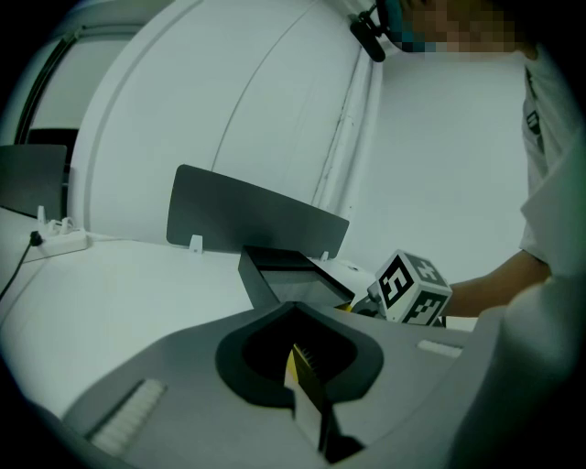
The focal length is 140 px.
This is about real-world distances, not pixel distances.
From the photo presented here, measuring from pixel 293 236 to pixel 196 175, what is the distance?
1.359ft

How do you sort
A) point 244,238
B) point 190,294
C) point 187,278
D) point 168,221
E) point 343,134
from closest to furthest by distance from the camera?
point 190,294 < point 187,278 < point 168,221 < point 244,238 < point 343,134

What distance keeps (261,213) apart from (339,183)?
1.865 feet

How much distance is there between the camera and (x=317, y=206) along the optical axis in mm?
711

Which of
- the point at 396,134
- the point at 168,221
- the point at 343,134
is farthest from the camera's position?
the point at 396,134

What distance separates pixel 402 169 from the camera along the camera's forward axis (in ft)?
2.479

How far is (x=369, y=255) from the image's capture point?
88.5cm

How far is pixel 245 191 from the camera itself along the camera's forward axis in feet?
1.369

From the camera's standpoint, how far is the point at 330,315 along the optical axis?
3.17 inches

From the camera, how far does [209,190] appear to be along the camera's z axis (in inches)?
14.11

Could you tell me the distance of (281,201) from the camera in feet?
1.623

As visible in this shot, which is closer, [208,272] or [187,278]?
[187,278]

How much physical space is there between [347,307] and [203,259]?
414 mm

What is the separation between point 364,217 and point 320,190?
0.468 metres

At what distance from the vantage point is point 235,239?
45.5 centimetres

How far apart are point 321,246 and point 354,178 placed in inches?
18.66

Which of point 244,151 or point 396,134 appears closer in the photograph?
point 244,151

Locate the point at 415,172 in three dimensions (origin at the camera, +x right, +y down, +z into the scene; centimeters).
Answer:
(80.4, -40.4, 68.9)

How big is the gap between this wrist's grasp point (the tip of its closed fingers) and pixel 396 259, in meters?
0.135

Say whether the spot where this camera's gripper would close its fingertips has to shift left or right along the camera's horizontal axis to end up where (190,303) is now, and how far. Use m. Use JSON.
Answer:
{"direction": "left", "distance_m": 0.200}

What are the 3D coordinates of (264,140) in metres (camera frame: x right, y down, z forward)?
(-0.120, -0.389, 0.505)

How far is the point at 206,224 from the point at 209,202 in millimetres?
69

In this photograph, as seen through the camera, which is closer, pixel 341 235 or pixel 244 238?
pixel 244 238

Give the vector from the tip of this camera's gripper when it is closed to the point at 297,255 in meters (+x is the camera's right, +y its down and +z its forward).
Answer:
(0.006, 0.016, 0.338)

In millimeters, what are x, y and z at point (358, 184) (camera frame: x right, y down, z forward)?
(401, -303, 774)

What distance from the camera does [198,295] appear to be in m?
0.238

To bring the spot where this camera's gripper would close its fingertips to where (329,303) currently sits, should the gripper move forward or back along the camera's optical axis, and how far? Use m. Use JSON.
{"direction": "forward", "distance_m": 0.156}
